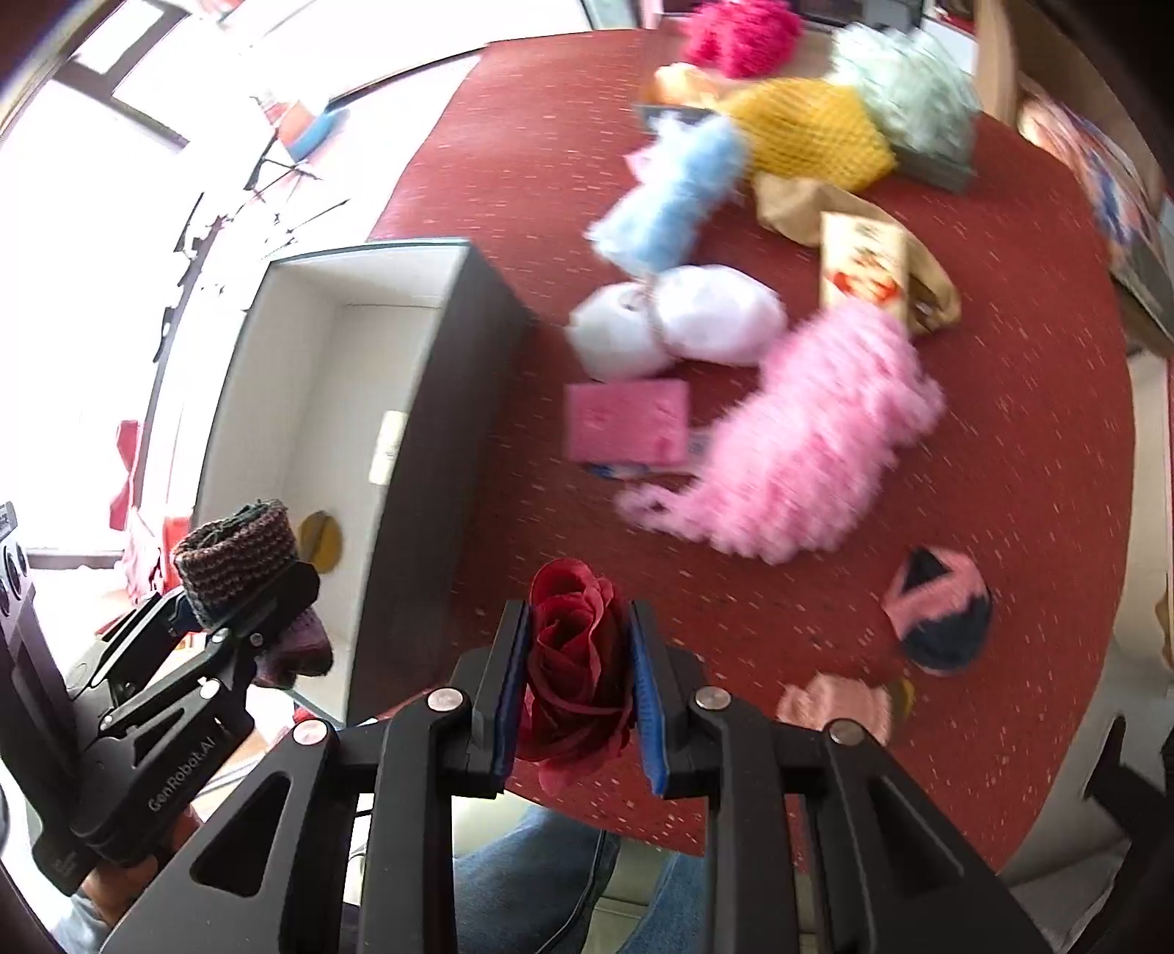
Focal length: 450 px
Prompt: Starting at the camera, which would the arm touch after the shorter straight move, the magenta pompom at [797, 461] or the dark red fabric flower at [577, 710]?
Response: the dark red fabric flower

Prompt: Scanning the photo from top to bottom, which of the dark red fabric flower at [577, 710] or the pink sponge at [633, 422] would you reach first?
Response: the pink sponge

Prompt: Starting your eye at the magenta pompom in the image and moving it to the dark red fabric flower at [577, 710], does your gaze move left or right?
Response: left

Prompt: From the camera, which is not to the right of the other, the magenta pompom or the dark red fabric flower at [577, 710]?
Response: the dark red fabric flower

Prompt: Suppose the dark red fabric flower at [577, 710] and the magenta pompom were shifted, keeping their distances from the camera, so it looked straight through both. Which would be in front, the dark red fabric flower at [577, 710] or the magenta pompom?
Response: the dark red fabric flower

